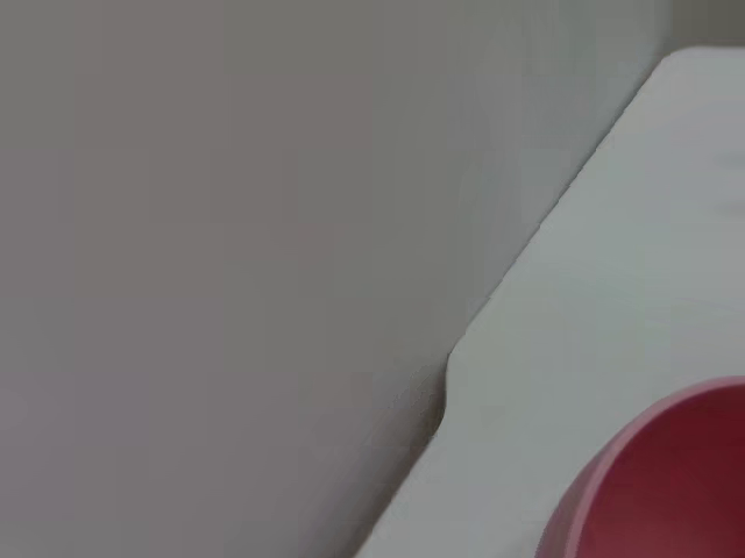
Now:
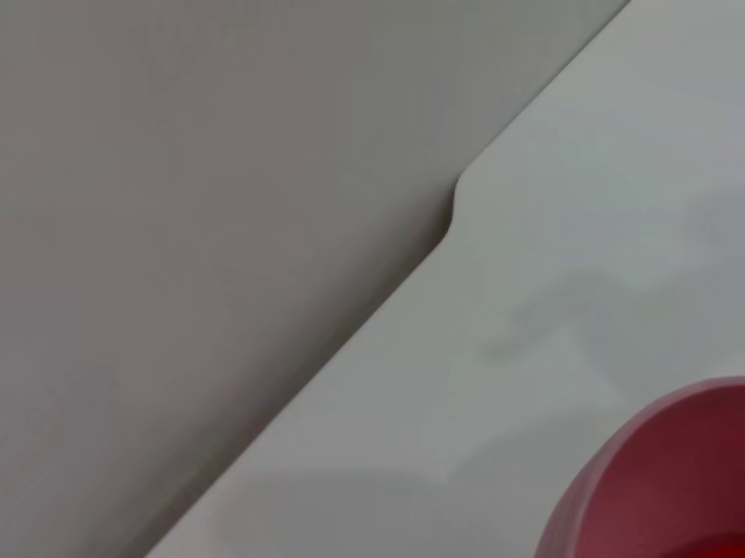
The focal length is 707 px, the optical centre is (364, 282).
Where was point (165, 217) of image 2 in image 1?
[136, 449]
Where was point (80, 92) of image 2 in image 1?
[32, 359]
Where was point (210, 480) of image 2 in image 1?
out of view
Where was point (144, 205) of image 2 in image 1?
[112, 442]
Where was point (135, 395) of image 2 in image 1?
out of view
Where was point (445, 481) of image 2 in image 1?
out of view
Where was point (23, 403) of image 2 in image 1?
out of view
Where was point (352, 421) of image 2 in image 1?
out of view
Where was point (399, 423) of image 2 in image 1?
out of view
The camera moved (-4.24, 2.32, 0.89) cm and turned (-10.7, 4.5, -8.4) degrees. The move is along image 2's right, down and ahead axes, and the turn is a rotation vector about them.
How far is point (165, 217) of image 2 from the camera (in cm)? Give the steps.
In image 1: (136, 449)
Lens distortion: small
With the camera's turn undone = (136, 449) rotated by (10.7, -4.5, 8.4) degrees = (66, 278)
Parallax in x = 66 - 165 = -99 px
Pixels from centre = 66 - 364 = -298 px
Depth = (focal length * move right - pixels from centre * move ahead) / parallax = (707 * (-4.24) - (-298) * 0.89) / (-99) = (-2997.68 - (-265.22)) / (-99) = -2732.46 / (-99) = 27.6 cm
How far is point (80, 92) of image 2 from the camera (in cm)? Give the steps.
In image 1: (32, 359)
Lens distortion: small
With the camera's turn undone = (32, 359) rotated by (10.7, -4.5, 8.4) degrees = (-38, 172)
Parallax in x = -38 - 80 = -118 px
Pixels from centre = -38 - 364 = -402 px
Depth = (focal length * move right - pixels from centre * move ahead) / parallax = (707 * (-4.24) - (-402) * 0.89) / (-118) = (-2997.68 - (-357.78)) / (-118) = -2639.9 / (-118) = 22.4 cm
